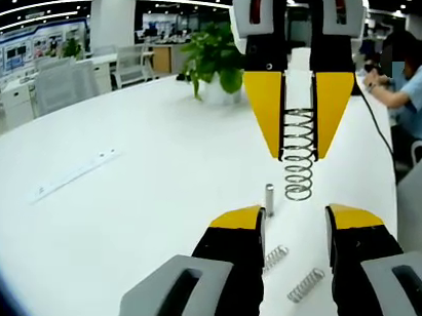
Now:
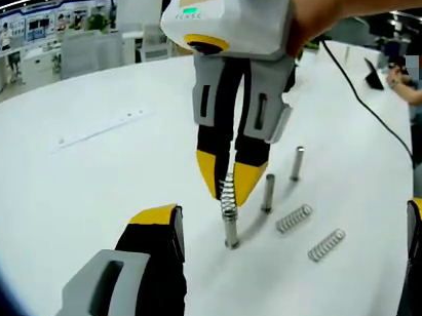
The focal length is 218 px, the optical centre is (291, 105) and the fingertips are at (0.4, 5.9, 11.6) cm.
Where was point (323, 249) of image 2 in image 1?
[303, 289]
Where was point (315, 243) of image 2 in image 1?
[294, 284]
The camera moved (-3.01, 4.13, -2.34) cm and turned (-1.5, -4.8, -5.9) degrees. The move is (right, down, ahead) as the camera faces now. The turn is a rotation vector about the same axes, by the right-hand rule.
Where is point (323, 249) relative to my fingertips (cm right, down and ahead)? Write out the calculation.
Same point in image 1: (303, 289)
Lens distortion: too large to triangulate
Depth ≈ 21.3 cm
Right of the camera ≈ 3.8 cm
Down from the camera ≈ 16.9 cm
Offset = (right, down, depth) - fingertips = (3.8, 16.9, 21.3) - (0.4, 5.9, 11.6) = (3.4, 11.0, 9.7) cm
Would closing now pinch that exact spot? no
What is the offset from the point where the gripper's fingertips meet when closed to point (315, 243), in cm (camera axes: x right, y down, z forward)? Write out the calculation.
Same point in image 1: (294, 284)
Lens distortion: too large to triangulate
Depth ≈ 22.4 cm
Right of the camera ≈ 3.0 cm
Down from the camera ≈ 16.7 cm
Offset = (right, down, depth) - fingertips = (3.0, 16.7, 22.4) - (0.4, 5.9, 11.6) = (2.6, 10.8, 10.8) cm
Would closing now pinch that exact spot? no
